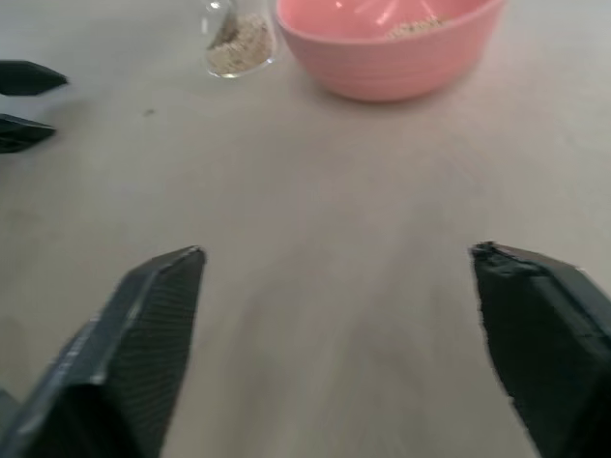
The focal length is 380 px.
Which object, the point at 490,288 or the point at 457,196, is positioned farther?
the point at 457,196

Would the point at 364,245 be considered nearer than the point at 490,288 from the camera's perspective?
No

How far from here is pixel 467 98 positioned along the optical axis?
0.202 meters

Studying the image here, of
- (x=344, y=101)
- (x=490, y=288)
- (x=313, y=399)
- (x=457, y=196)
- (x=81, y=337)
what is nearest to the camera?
(x=81, y=337)

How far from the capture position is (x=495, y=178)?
166mm

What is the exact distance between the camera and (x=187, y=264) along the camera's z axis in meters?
0.087

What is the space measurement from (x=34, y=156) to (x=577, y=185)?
313 millimetres

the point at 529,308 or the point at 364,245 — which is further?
the point at 364,245

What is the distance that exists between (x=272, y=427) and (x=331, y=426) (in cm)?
1.8

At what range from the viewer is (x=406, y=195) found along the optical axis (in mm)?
170

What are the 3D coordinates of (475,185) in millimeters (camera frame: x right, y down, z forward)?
(74, -19, 166)

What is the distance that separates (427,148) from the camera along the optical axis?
186 millimetres

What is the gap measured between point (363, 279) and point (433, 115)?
0.107 m

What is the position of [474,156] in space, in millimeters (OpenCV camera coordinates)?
(78, -34, 177)

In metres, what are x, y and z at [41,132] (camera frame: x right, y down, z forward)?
(-0.187, -0.068, 0.264)

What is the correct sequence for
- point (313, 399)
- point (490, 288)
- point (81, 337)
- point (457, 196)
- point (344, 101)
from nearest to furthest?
point (81, 337) → point (490, 288) → point (313, 399) → point (457, 196) → point (344, 101)

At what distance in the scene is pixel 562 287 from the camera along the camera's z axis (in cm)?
6.8

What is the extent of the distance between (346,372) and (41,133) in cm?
27.1

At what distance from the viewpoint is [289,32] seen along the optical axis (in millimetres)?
186

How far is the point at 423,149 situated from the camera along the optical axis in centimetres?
18.7

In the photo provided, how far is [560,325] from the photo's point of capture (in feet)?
0.214

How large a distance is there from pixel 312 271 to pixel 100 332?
0.096 m
